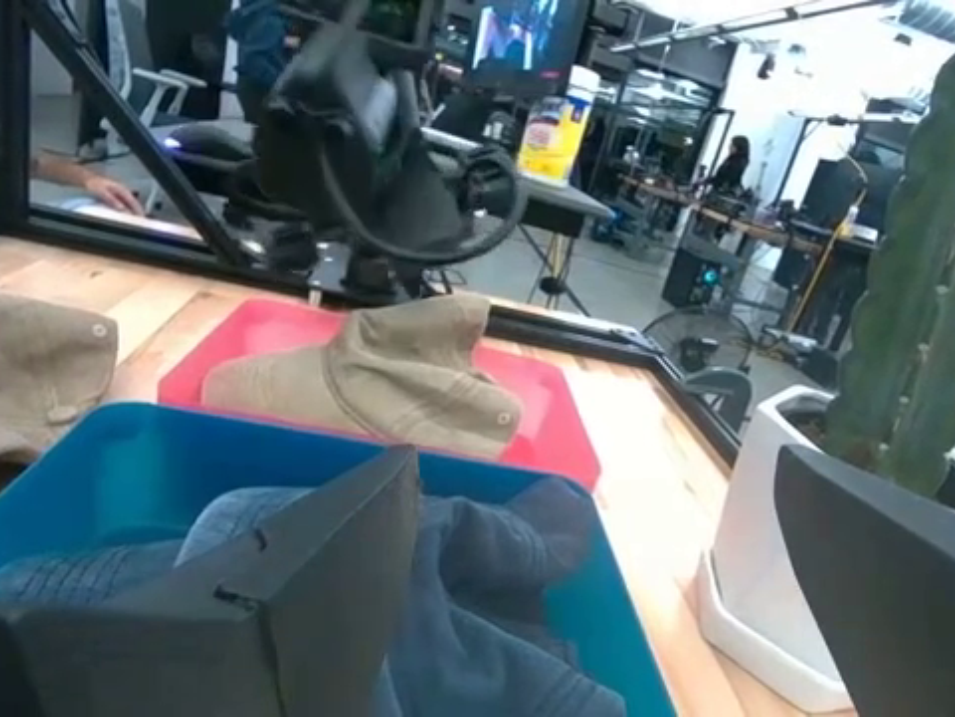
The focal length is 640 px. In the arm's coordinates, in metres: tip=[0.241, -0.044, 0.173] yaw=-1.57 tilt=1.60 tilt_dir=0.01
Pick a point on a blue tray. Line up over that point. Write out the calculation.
Blue tray: at (587, 596)
Going straight down, the gripper lands: below the picture
Error right in the picture ~ 0.058 m
Error up in the picture ~ 0.175 m
Picture right, in the arm's axes = (cos(yaw), sin(yaw)) = (cos(-1.57), sin(-1.57)) = (0.001, -1.000)
Picture up, in the arm's axes = (-sin(yaw), cos(yaw)) = (1.000, 0.001)
Move = error right * picture right + error up * picture up = 0.058 * (0.001, -1.000) + 0.175 * (1.000, 0.001) = (0.175, -0.058) m
Goal = tip + move = (0.241, -0.044) + (0.175, -0.058) = (0.416, -0.102) m
Length of the move = sqrt(0.175**2 + (-0.058)**2) = 0.184 m
Lined up before the move (within 0.02 m)? 0.184 >= 0.02, so no
